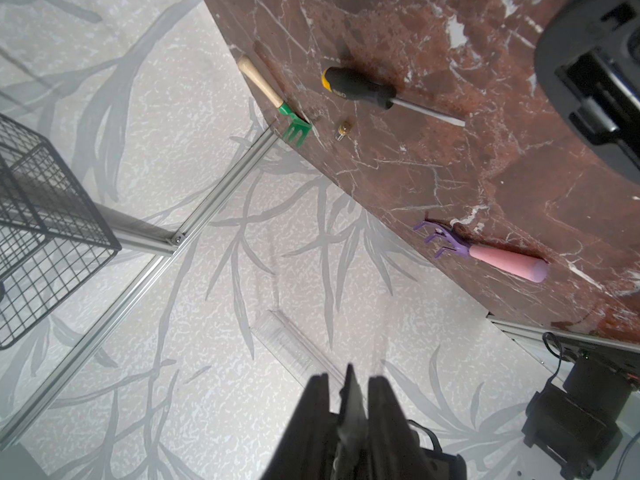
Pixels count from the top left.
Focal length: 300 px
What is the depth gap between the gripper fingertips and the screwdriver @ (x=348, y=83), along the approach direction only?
25.9 centimeters
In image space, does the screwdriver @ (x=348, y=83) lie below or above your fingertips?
above
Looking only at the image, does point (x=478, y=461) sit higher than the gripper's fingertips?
no
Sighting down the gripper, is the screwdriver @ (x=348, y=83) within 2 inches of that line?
no
